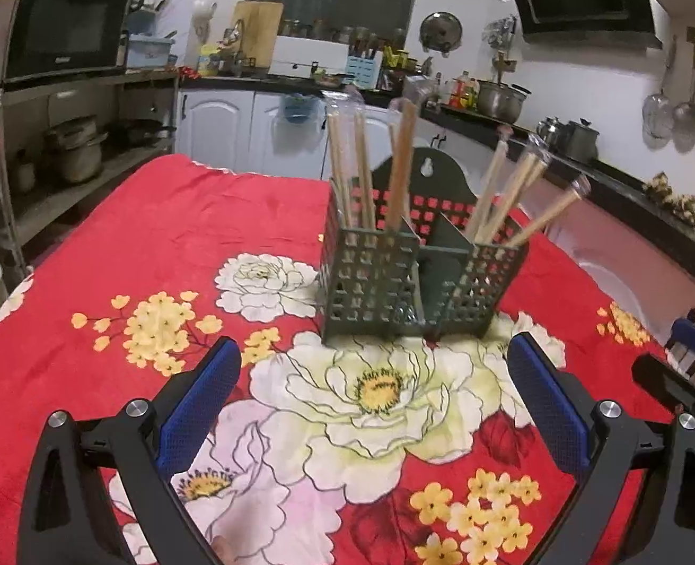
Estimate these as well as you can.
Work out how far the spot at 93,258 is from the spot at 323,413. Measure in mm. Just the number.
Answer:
305
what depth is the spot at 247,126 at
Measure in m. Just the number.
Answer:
1.479
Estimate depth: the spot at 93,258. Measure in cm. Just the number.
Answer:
29.1
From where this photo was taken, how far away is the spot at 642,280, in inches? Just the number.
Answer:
14.8
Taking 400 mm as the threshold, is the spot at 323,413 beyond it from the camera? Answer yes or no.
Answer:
No
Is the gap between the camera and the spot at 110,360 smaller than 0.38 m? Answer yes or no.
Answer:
Yes
